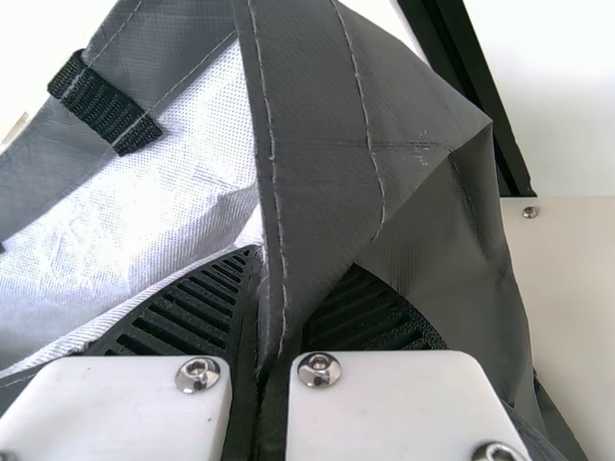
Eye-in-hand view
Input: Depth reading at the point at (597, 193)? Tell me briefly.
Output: 34.8 cm, roughly.
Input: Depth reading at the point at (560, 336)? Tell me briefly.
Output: 31.7 cm, roughly.
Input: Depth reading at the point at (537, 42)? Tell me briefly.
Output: 24.5 cm, roughly.
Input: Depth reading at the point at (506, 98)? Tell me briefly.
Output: 29.3 cm, roughly.
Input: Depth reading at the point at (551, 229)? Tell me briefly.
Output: 36.3 cm, roughly.
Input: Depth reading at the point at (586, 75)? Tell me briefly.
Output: 25.2 cm, roughly.
